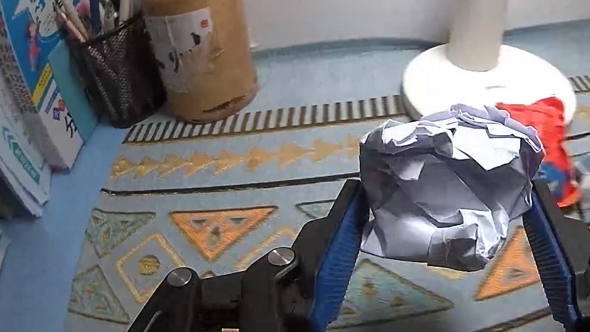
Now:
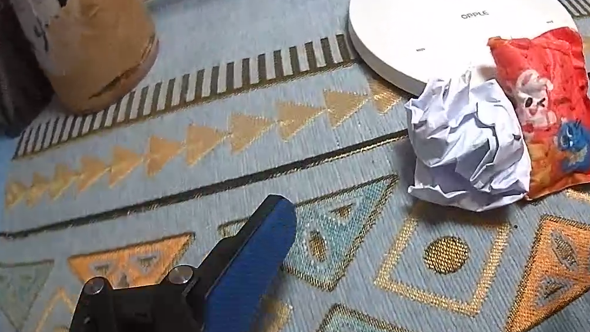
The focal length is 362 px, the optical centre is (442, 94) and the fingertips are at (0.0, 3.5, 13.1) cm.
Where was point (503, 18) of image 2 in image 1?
[516, 90]
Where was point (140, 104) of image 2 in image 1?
[243, 123]
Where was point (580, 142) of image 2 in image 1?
[551, 177]
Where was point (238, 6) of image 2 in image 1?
[322, 66]
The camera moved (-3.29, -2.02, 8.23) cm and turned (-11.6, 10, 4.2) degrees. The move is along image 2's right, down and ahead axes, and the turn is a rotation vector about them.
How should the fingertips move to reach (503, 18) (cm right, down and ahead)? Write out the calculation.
In image 1: (516, 90)
Lens distortion: small
With the camera's turn undone = (516, 90) rotated by (11.6, -10, -4.2) degrees = (449, 13)
Shift in x = 449 - 503 = -54 px
Pixels from centre = 449 - 442 = 7 px
Depth = (focal length * move right - pixels from centre * move ahead) / shift = (362 * (-3.29) - 7 * 8.23) / (-54) = (-1190.98 - 57.61) / (-54) = -1248.59 / (-54) = 23.1 cm
Right of the camera: about 4.0 cm
Down from the camera: about -5.0 cm
From the fingertips = (right, down, depth) - fingertips = (4.0, -5.0, 23.1) - (0.0, 3.5, 13.1) = (4.0, -8.5, 10.0) cm
Would closing now pinch that exact spot? no
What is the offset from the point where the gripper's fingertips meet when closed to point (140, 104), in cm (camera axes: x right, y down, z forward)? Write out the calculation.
In image 1: (243, 123)
Lens distortion: too large to triangulate
Estimated depth: about 16.3 cm
Right of the camera: about -18.4 cm
Down from the camera: about 0.6 cm
From the fingertips = (right, down, depth) - fingertips = (-18.4, 0.6, 16.3) - (0.0, 3.5, 13.1) = (-18.4, -2.9, 3.2) cm
Would closing now pinch that exact spot? no
